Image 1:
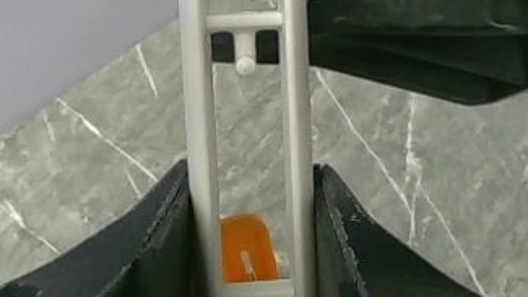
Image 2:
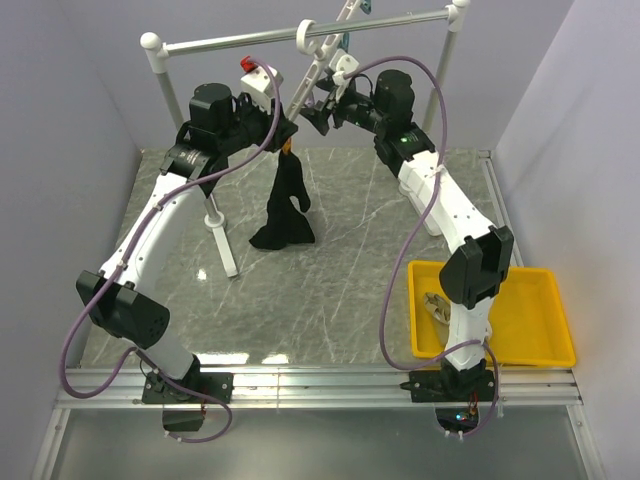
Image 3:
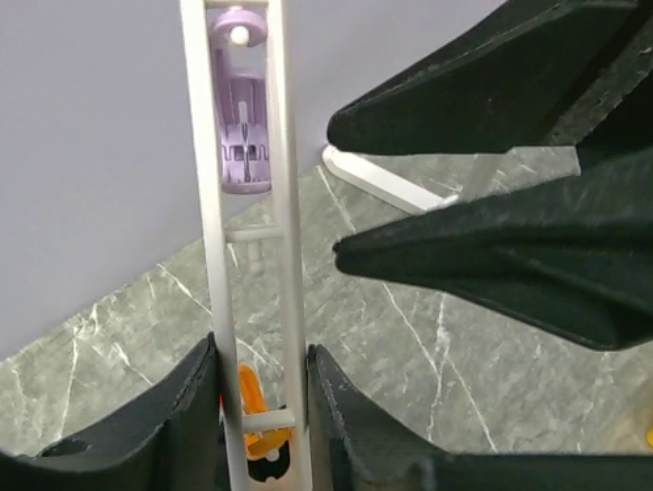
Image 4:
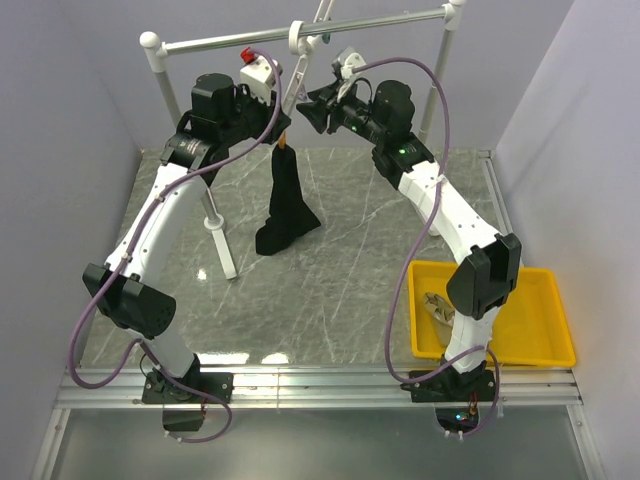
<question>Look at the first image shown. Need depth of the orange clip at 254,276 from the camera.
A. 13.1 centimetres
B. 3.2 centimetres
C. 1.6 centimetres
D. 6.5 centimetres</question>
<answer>A</answer>
